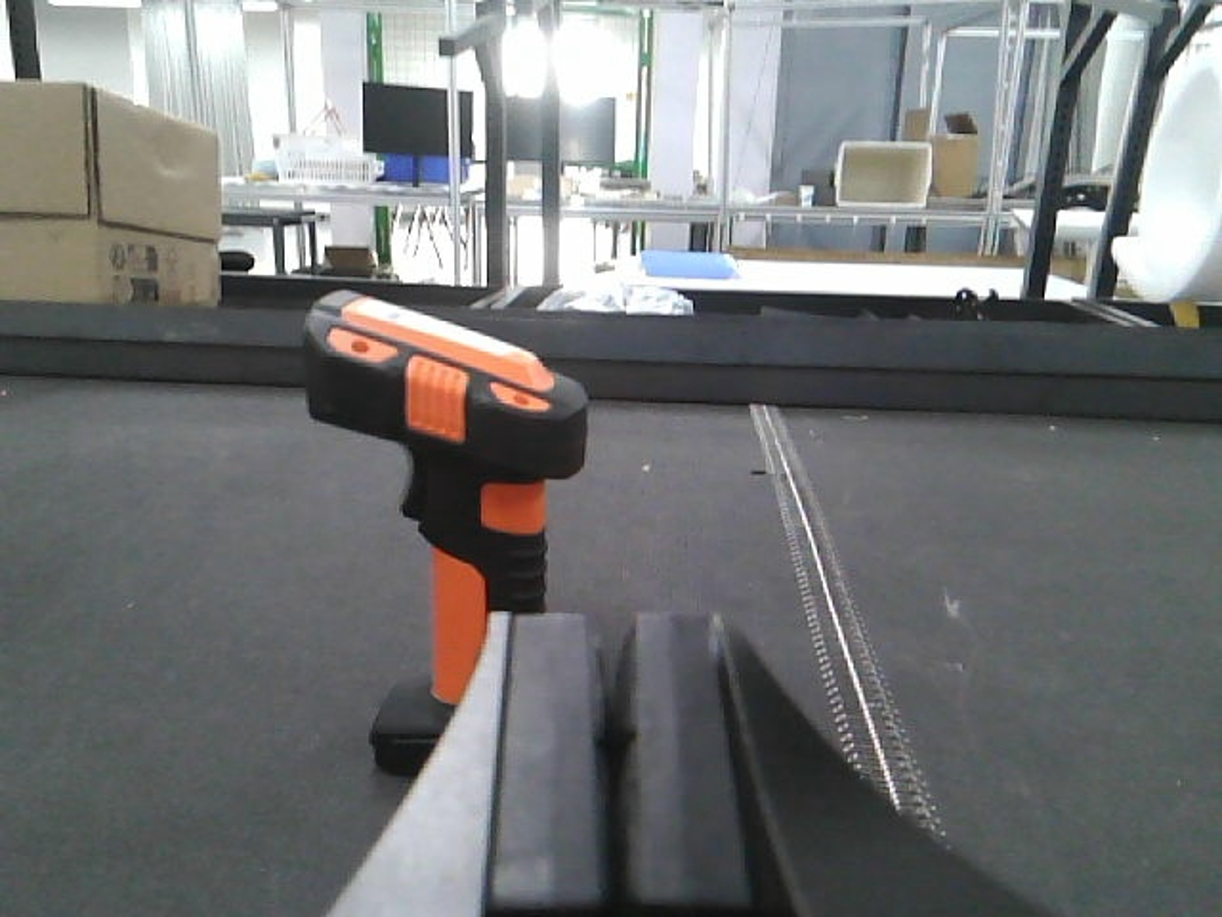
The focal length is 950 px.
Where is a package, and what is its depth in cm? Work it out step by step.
Location: (107, 182)
Opposite edges: (110, 94), (110, 300)
Apparent size = 300 - 94 = 206 px
Physical size ≈ 21.2 cm
Distance = focal length · physical size / apparent size = 950 · 21.2 / 206 = 97.8 cm
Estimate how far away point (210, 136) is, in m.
1.203
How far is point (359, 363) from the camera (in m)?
0.321
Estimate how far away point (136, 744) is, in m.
0.396
